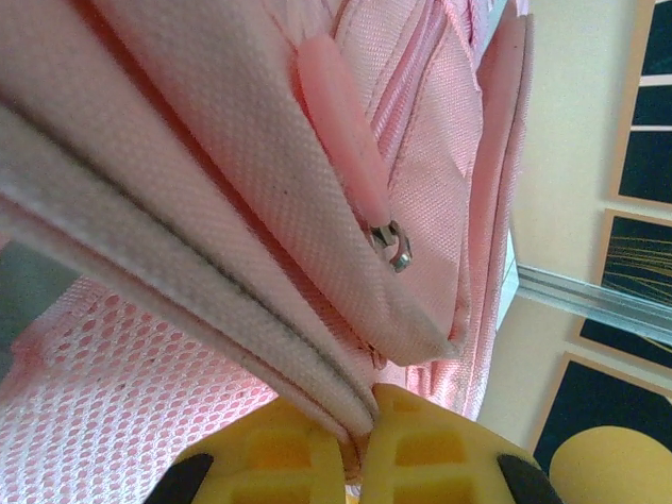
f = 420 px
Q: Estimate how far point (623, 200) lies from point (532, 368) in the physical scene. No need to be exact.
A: It comes to 0.33 m.
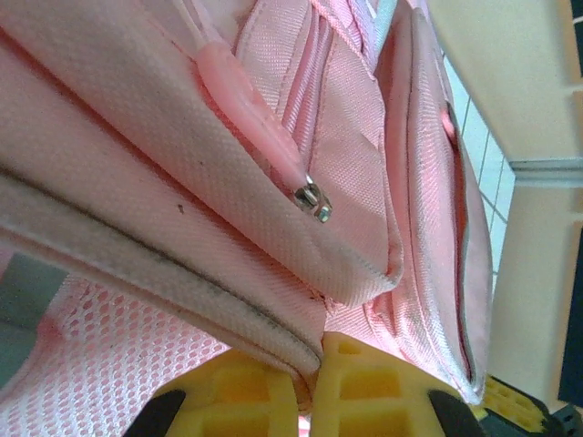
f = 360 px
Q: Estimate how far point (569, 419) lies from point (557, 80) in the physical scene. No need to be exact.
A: It comes to 0.43 m.
